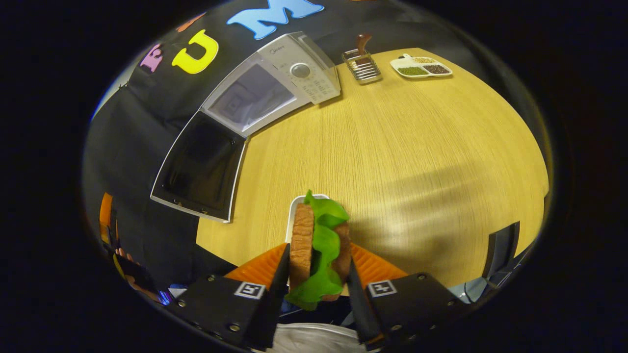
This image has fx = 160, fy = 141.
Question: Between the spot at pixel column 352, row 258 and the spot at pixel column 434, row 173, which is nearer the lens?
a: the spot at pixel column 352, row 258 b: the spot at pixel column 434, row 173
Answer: a: the spot at pixel column 352, row 258

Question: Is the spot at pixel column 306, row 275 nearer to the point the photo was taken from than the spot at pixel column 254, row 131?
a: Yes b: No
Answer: a: Yes

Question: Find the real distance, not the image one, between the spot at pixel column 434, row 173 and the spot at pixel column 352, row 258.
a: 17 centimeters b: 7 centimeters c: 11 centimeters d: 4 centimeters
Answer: a: 17 centimeters

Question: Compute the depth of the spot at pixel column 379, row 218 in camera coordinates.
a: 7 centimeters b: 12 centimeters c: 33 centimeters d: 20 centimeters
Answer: d: 20 centimeters

